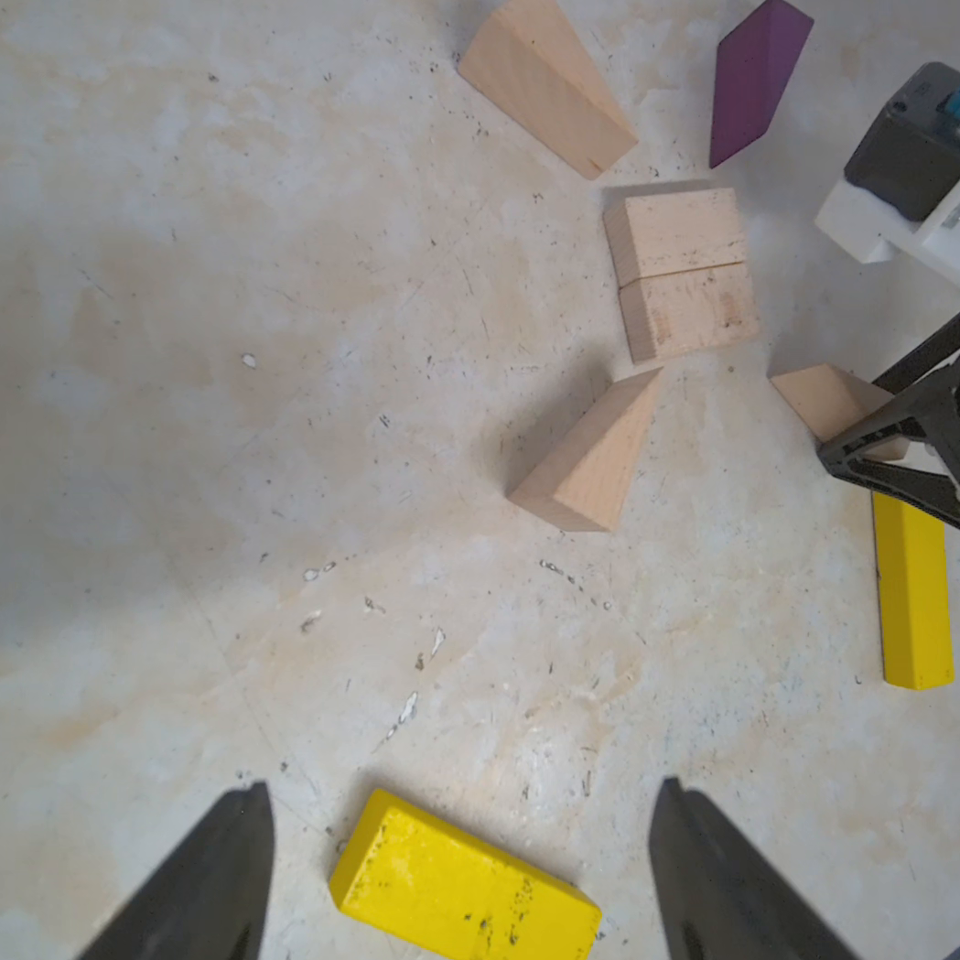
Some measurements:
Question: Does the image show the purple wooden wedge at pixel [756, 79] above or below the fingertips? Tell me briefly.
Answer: The purple wooden wedge at pixel [756, 79] appears above the fingertips in the image.

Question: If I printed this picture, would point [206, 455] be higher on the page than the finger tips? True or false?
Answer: True.

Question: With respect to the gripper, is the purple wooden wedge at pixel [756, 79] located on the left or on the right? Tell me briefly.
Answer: From what I can see, right.

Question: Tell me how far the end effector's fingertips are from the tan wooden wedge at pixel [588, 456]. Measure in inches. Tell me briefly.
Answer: Around 4.9 in, I'd say.

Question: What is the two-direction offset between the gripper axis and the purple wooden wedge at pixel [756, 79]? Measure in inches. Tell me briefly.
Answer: Move 5.1 in to the right and 4.0 in up.

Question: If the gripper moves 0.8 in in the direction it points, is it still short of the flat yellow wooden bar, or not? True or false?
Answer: True.

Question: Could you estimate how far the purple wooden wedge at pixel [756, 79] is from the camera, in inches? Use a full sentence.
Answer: The camera is 9.9 in from the purple wooden wedge at pixel [756, 79].

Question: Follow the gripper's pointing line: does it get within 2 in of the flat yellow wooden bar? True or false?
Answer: False.

